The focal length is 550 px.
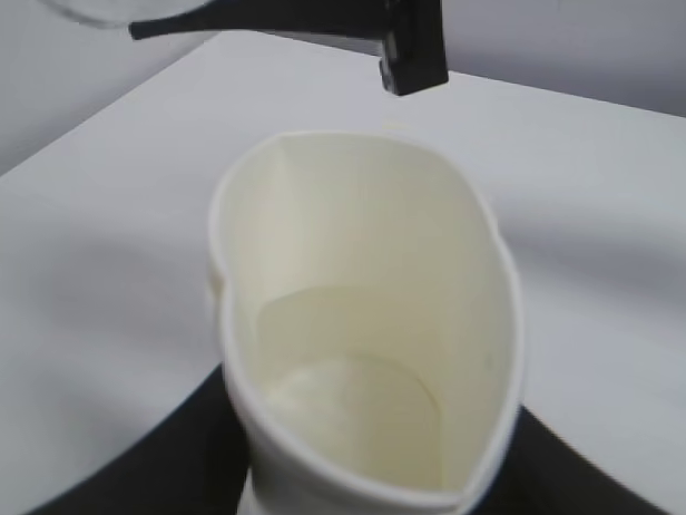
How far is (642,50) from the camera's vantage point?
560 mm

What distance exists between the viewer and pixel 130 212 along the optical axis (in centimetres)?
42.3

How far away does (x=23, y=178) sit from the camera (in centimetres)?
45.0

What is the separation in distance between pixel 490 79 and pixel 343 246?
1.705 feet

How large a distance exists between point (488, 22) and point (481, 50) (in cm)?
3.2

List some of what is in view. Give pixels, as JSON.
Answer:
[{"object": "paper cup", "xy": [369, 355]}]

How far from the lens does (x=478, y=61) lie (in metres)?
0.639

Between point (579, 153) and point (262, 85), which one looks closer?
point (579, 153)

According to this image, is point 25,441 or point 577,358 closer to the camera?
point 25,441

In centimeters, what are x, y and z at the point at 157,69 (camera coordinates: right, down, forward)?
(-20.5, -20.7, 60.2)

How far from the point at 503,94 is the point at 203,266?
0.380 metres

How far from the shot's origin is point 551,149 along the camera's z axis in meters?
0.501

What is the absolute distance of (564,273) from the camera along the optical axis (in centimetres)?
38.4

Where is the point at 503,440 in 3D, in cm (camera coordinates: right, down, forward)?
(2.5, 2.8, 8.6)

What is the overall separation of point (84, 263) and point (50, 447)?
0.449 ft

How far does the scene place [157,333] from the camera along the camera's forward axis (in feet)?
1.112

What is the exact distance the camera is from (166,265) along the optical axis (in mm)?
382
